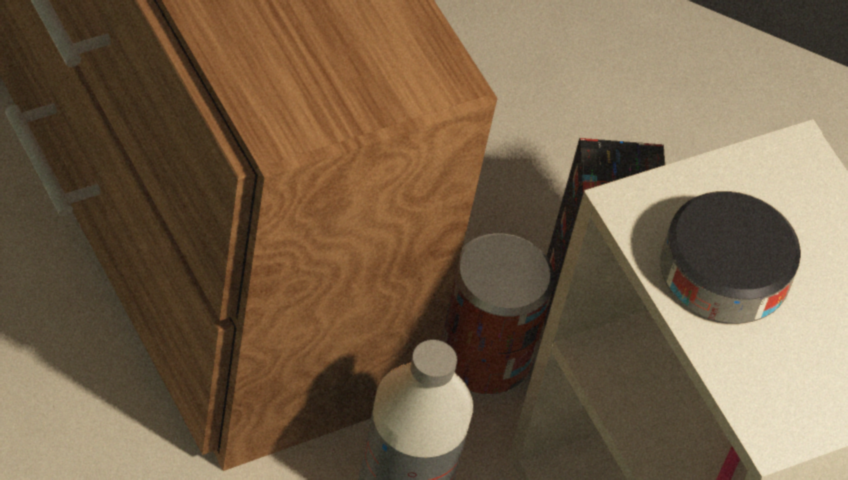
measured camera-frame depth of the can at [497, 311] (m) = 2.1
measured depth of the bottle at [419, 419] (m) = 2.0
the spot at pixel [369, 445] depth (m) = 2.0
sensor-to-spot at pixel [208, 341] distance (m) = 2.0
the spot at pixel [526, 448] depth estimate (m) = 2.1
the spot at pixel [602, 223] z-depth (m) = 1.8
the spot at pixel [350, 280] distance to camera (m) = 1.9
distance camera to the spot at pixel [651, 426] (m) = 1.9
